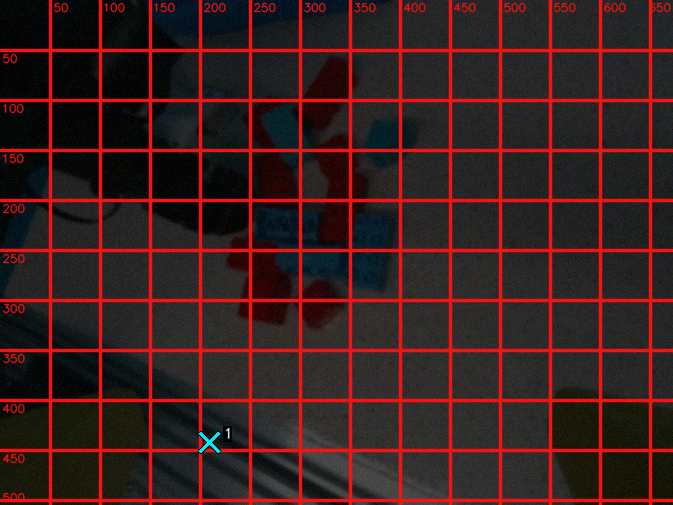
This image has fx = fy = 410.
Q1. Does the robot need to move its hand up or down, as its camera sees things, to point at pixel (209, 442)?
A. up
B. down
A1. B

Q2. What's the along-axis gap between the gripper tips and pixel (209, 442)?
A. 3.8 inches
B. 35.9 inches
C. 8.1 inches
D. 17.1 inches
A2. C

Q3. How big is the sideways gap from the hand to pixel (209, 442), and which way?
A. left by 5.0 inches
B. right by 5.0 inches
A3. A

